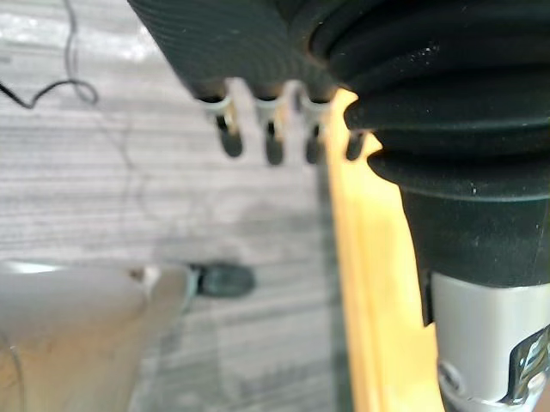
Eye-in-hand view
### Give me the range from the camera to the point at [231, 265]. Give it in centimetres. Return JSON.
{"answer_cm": 53}

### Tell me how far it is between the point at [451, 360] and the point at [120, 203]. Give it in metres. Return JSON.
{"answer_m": 0.55}

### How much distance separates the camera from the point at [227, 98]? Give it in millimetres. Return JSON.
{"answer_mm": 131}

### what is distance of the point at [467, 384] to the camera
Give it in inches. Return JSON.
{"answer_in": 3}

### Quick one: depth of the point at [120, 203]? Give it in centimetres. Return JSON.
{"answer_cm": 49}

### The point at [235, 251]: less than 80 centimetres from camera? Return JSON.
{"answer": true}

